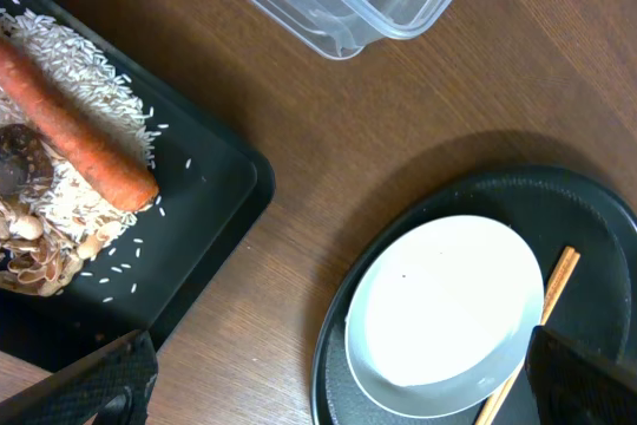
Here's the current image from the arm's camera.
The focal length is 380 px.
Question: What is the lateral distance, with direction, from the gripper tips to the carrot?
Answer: 133 millimeters left.

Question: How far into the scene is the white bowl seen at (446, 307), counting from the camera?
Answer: 343 millimeters.

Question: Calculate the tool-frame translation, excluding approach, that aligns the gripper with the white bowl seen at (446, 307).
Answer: 92 millimeters right, 154 millimeters down.

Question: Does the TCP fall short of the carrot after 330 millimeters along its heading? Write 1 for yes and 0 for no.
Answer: 0

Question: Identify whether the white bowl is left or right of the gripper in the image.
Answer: Right.

